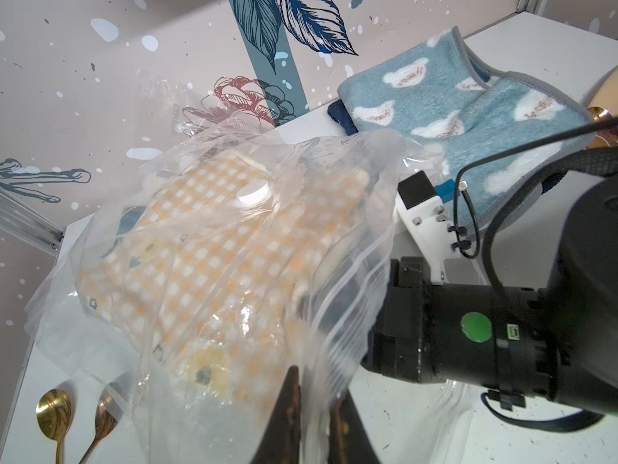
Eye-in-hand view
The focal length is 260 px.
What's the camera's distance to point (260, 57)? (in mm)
515

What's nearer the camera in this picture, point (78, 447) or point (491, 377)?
point (491, 377)

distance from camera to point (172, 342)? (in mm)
262

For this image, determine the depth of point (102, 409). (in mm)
317

